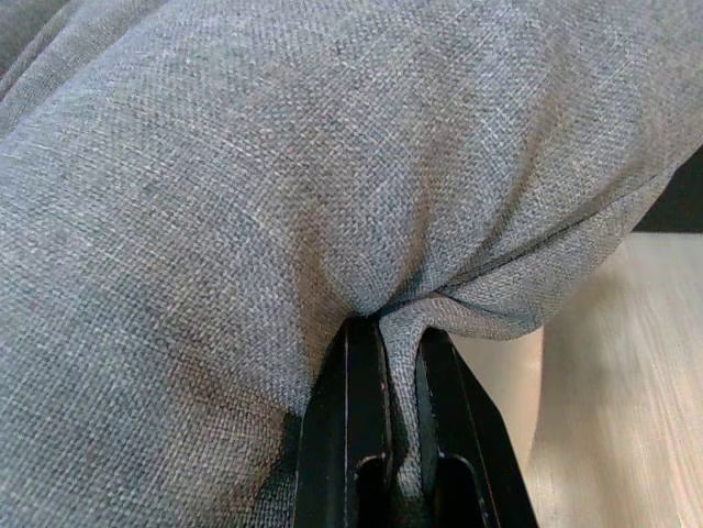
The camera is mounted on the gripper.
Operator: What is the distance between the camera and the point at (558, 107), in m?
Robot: 0.080 metres
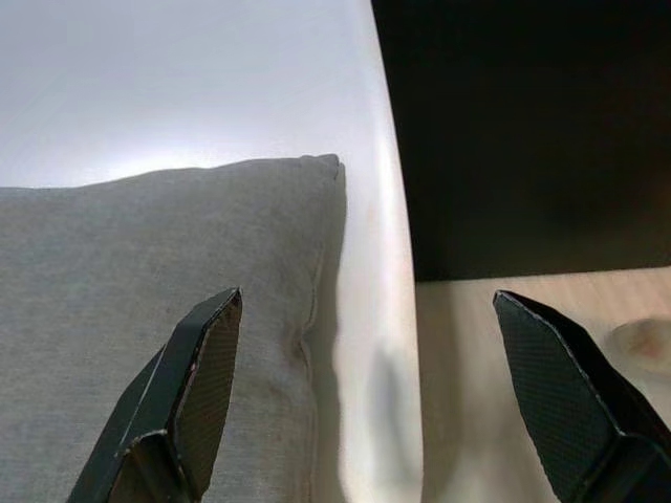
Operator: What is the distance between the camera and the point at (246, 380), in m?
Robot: 0.204 metres
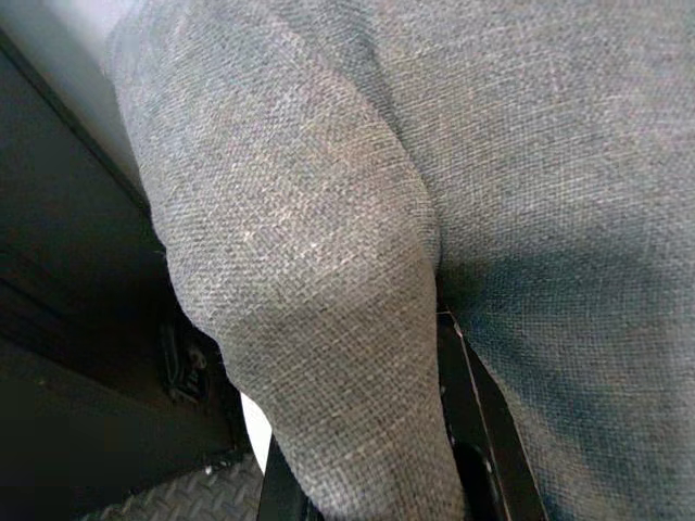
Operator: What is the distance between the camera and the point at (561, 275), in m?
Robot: 0.075 metres
